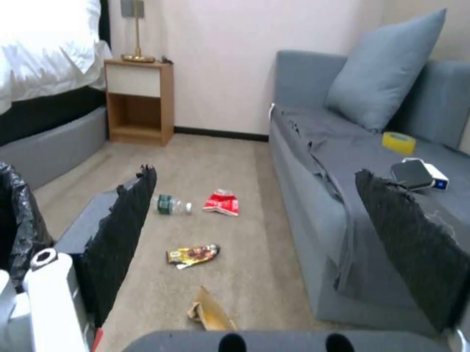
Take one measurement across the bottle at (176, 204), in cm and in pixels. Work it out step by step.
Real size ≈ 16.0 cm
Edge pixels: (155, 204), (191, 204)
Apparent size = 191 - 155 = 36 px
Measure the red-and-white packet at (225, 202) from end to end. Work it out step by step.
Real size ≈ 14.8 cm
Edge pixels: (208, 199), (237, 204)
Apparent size = √((237 - 208)² + (204 - 199)²) = 29 px
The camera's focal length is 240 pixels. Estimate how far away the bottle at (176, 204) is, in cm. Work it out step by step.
Depth = focal length × real size / apparent size = 240 × 16.0 / 36 = 106.7 cm
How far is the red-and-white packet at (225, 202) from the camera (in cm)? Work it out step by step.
Depth = focal length × real size / apparent size = 240 × 14.8 / 29 = 122.5 cm
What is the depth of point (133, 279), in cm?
78.1
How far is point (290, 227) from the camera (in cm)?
106.6
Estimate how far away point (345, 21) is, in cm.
181.8
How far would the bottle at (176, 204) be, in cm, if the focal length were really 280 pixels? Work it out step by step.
Depth = focal length × real size / apparent size = 280 × 16.0 / 36 = 124.4 cm
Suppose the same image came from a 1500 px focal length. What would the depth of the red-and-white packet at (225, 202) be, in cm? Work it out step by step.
Depth = focal length × real size / apparent size = 1500 × 14.8 / 29 = 765.5 cm
